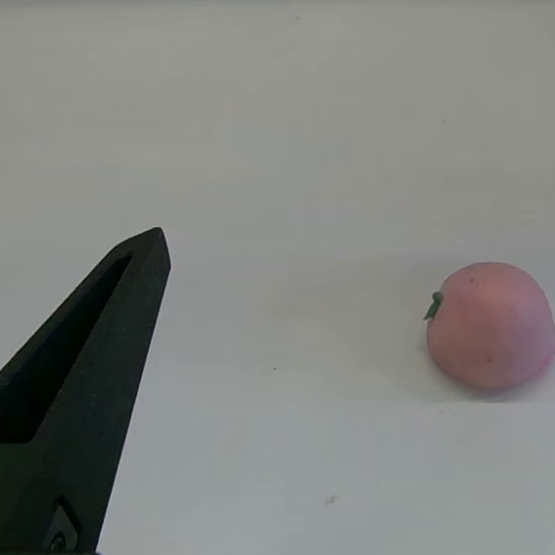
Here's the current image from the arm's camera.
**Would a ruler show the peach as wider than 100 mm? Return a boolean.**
False

